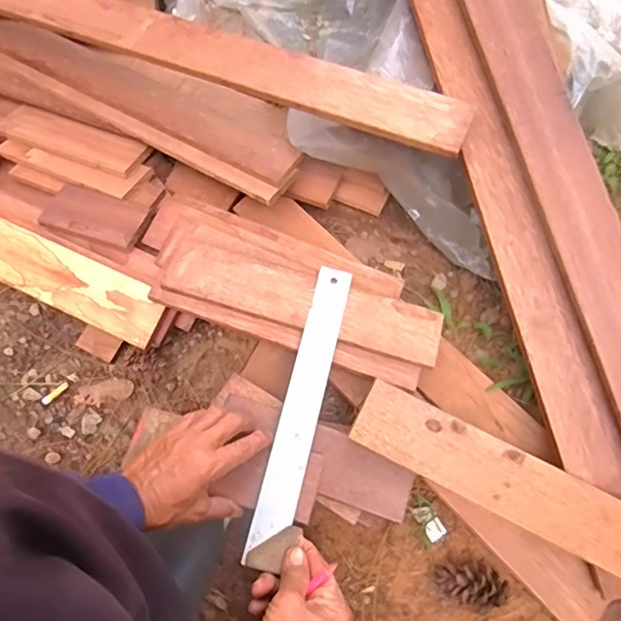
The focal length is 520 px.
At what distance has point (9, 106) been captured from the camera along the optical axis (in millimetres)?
686

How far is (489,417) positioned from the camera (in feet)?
1.888

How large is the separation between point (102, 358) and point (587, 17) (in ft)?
2.297

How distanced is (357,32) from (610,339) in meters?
0.531

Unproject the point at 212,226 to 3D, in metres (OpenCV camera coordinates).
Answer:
(-0.117, -0.100, 0.612)

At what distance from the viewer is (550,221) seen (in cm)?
50.6

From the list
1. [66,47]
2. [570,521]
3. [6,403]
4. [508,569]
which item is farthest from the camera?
[66,47]

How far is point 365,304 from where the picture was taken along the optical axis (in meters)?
0.561

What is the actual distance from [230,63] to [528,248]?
37.0 cm

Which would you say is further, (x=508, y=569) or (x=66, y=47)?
(x=66, y=47)

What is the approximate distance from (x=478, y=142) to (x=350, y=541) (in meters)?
0.435

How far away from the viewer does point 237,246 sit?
1.954ft

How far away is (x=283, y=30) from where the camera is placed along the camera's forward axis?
81.4cm

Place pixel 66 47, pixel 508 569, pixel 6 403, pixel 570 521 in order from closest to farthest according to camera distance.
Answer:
1. pixel 570 521
2. pixel 508 569
3. pixel 6 403
4. pixel 66 47

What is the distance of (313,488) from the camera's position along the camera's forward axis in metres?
0.493

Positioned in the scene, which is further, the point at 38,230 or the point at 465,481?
the point at 38,230

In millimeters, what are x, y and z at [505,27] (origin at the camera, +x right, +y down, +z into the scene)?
(199, -289, 527)

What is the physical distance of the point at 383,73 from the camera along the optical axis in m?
0.552

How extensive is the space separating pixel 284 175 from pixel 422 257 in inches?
8.17

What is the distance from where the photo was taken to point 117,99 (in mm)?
661

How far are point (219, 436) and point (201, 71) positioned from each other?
38.5cm

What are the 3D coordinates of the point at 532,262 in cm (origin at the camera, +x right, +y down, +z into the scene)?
(22.4, -4.9, 52.1)
